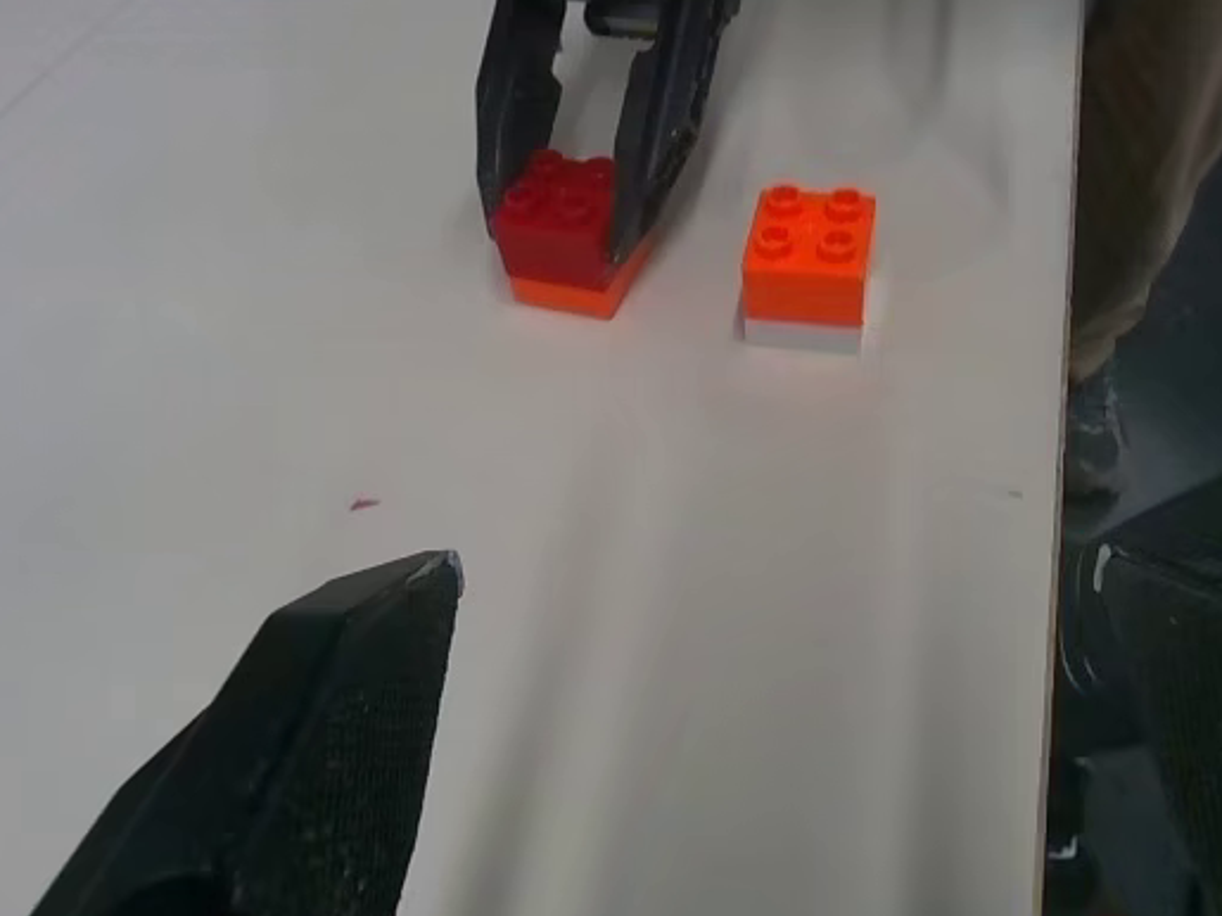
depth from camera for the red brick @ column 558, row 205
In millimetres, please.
243 millimetres

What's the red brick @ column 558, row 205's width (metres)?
0.030 metres

